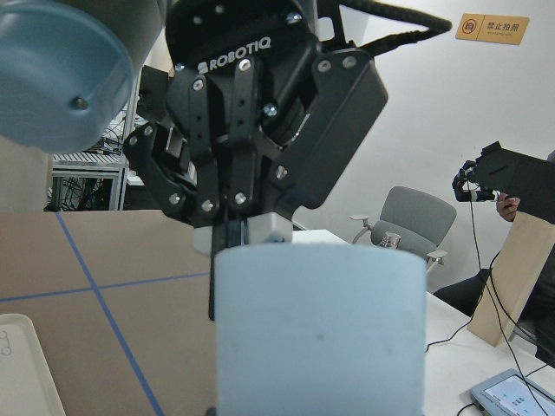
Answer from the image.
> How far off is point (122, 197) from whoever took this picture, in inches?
Around 72.4 in
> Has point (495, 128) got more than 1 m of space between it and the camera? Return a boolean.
True
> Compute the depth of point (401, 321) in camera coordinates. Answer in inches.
Around 4.2 in
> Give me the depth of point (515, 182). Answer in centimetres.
Around 114.3 cm
